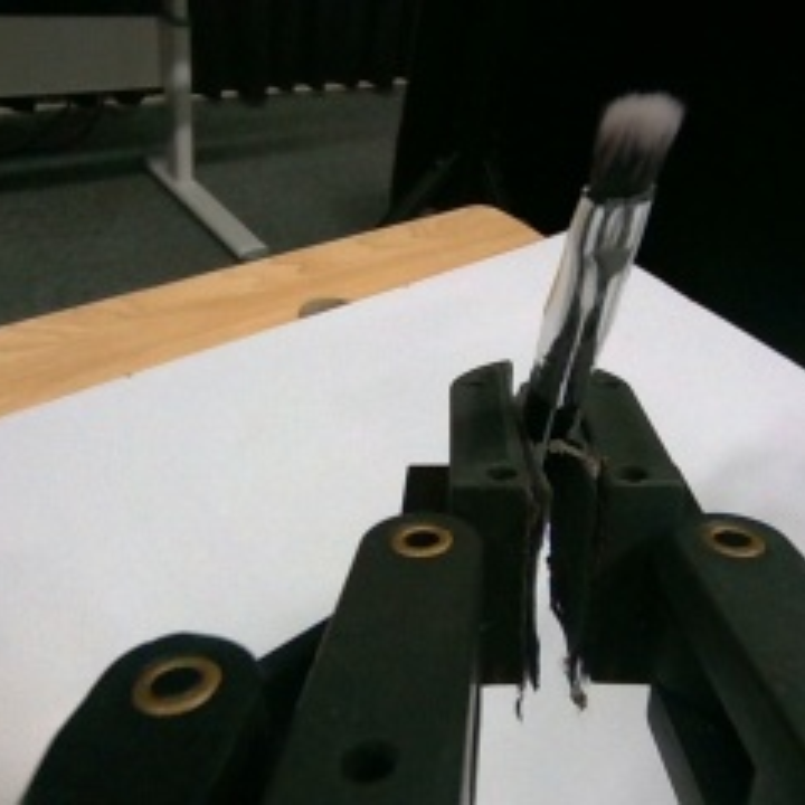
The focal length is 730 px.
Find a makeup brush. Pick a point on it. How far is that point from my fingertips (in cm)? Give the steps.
Where the fingertips would meet: pixel (528, 451), depth ≈ 11.4 cm
Makeup brush: pixel (642, 119), depth ≈ 6.9 cm
Ahead = object depth - fingertip depth = 6.9 - 11.4 = -4.5 cm
Right of the fingertips ≈ 0.7 cm
Down from the fingertips ≈ -3.5 cm
Distance = √(ahead² + right² + down²) = √((-4.5)² + 0.7² + (-3.5)²) = 5.7 cm
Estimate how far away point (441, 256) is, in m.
0.595
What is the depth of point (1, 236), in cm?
149.7
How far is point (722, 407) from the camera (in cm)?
48.3
